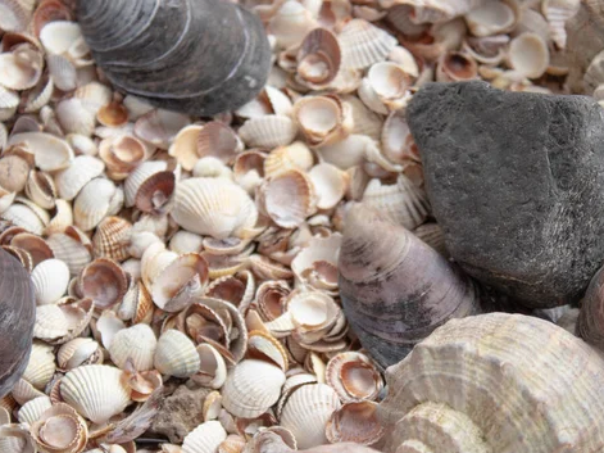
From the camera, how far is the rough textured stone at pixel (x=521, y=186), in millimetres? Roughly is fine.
345 mm
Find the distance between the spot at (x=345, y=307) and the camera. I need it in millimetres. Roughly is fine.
366 mm
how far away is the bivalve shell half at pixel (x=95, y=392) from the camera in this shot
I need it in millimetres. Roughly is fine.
347 mm
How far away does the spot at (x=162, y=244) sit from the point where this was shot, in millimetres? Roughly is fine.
380 mm
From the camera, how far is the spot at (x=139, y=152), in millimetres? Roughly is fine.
395 mm
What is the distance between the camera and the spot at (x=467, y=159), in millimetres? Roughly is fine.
352 mm
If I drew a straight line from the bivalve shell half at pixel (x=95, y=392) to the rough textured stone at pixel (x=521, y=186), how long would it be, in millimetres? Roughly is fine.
124 mm
